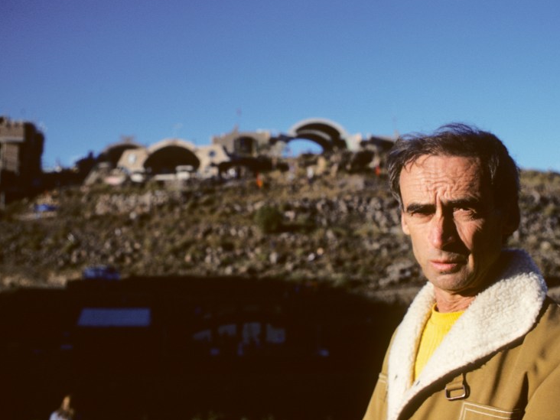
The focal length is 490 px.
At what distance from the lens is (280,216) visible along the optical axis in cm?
2694

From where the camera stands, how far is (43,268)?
943 inches

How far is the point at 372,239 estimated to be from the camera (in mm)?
25428

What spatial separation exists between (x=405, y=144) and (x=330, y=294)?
17.8 metres

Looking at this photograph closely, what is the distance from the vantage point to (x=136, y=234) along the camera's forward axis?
27.0 m

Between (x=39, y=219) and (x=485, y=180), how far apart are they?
33157mm

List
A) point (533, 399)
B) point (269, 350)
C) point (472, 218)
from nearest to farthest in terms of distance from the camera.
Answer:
1. point (533, 399)
2. point (472, 218)
3. point (269, 350)

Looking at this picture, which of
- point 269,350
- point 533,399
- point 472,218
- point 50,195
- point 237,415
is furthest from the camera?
point 50,195

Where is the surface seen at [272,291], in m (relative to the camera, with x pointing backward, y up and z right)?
(-20.20, -3.33, -0.30)

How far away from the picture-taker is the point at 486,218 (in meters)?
1.88

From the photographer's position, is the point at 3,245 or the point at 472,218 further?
the point at 3,245

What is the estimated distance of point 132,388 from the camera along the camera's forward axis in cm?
1201

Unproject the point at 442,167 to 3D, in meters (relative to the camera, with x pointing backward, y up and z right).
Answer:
(-1.93, 0.16, 0.63)

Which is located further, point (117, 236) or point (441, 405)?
point (117, 236)

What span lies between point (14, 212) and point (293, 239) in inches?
829

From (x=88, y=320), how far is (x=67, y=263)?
429 inches

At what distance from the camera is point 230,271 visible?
22.0 meters

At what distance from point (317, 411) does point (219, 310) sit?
284 inches

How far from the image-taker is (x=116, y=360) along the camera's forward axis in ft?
47.6

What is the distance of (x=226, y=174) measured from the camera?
131ft

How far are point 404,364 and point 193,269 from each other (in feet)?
69.6

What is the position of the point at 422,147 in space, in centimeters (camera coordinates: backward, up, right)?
(-203, 26, 59)

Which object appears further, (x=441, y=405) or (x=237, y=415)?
(x=237, y=415)
